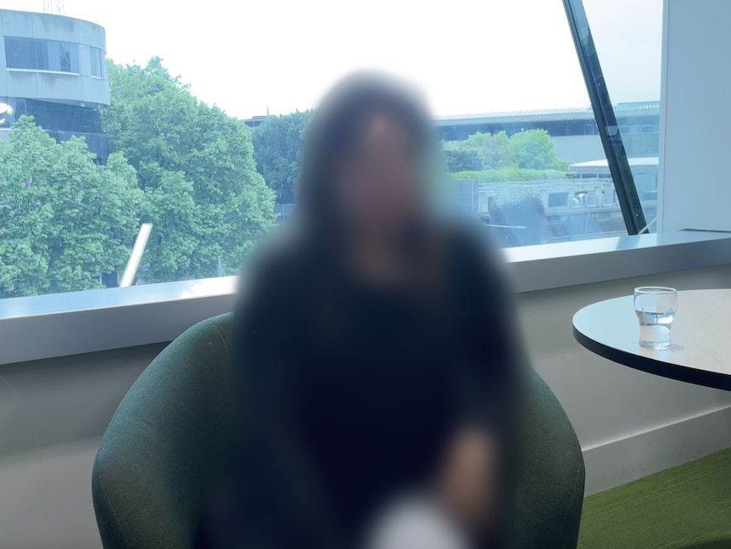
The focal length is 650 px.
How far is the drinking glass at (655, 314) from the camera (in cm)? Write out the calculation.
Edge pixels: (655, 286), (655, 349)
Physical span ~ 12.9 cm
Span in pixels = 349 - 286 = 63 px
Distance from the camera = focal length * physical span / span in pixels = 650 * 12.9 / 63 = 133.1 cm
